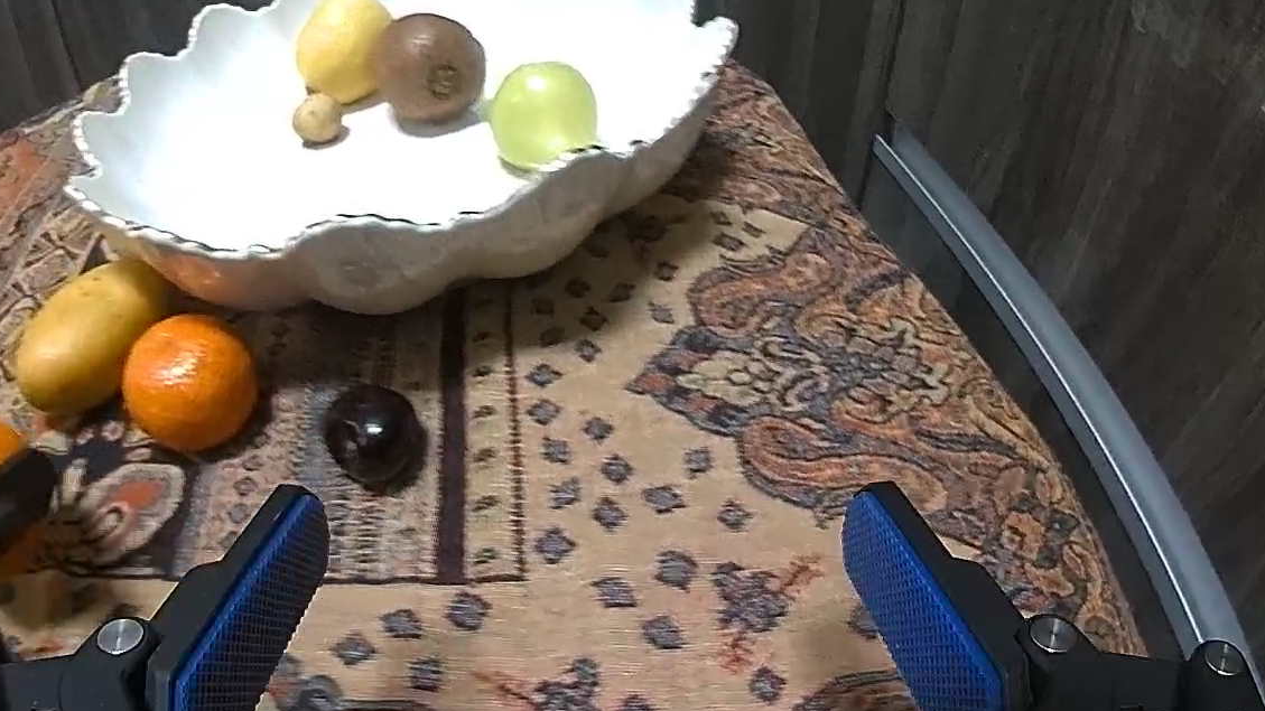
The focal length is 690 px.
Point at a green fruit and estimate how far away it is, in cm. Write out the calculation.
Location: (546, 112)
Opposite edges: (492, 129), (594, 95)
Apparent span = √((594 − 492)² + (129 − 95)²) = 108 px
Physical span ≈ 4.4 cm
Depth = focal length × physical span ÷ apparent span = 690 × 4.4 ÷ 108 = 28.1 cm
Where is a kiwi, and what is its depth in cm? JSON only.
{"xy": [427, 62], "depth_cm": 29.6}
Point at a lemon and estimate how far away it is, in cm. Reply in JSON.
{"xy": [334, 52], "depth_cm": 31.8}
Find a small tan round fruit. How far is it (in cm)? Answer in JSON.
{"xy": [322, 118], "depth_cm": 30.6}
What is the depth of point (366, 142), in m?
0.319
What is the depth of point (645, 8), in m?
0.318
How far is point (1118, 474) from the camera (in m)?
0.249
